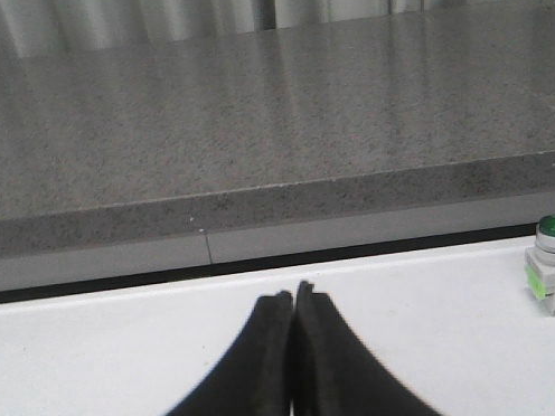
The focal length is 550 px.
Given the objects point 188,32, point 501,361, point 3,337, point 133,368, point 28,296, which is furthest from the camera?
point 188,32

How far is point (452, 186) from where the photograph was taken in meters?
0.504

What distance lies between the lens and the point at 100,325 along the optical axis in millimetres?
506

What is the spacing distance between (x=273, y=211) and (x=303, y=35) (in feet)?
1.874

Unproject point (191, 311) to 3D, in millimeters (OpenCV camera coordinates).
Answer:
(-78, 95, 508)

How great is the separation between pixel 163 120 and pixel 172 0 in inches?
17.21

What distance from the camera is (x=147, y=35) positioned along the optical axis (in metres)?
1.082

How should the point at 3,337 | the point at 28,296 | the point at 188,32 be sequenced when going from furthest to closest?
the point at 188,32, the point at 28,296, the point at 3,337

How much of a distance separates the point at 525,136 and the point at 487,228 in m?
0.095

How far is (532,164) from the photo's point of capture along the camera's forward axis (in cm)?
49.4

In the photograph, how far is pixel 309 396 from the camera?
0.090m

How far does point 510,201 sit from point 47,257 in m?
0.444

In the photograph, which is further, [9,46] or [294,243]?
[9,46]

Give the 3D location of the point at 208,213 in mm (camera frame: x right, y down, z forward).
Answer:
(-63, 5, 507)

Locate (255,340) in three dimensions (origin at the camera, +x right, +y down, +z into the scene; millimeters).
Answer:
(-4, 24, 99)

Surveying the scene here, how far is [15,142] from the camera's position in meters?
0.674

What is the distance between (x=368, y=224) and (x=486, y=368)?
0.580 feet

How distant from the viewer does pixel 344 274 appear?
1.727 feet

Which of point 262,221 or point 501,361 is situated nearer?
point 501,361

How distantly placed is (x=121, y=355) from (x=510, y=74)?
0.547 meters

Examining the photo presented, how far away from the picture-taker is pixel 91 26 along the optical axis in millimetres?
1037

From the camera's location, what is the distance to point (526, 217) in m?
0.528
